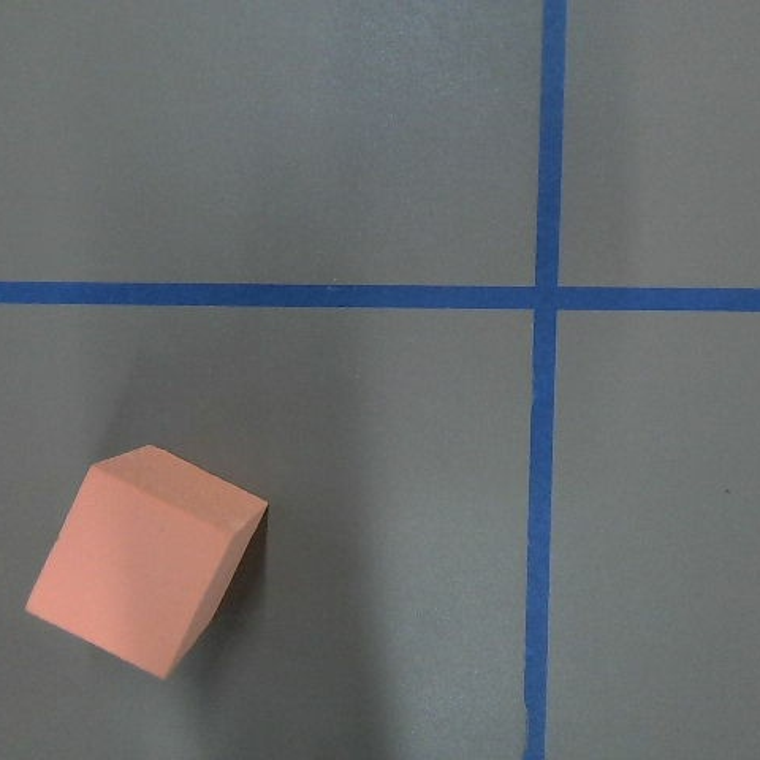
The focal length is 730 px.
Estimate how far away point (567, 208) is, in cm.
32.1
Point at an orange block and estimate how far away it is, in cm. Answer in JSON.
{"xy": [138, 570], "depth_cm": 27.2}
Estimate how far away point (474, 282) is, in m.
0.33
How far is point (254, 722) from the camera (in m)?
0.34
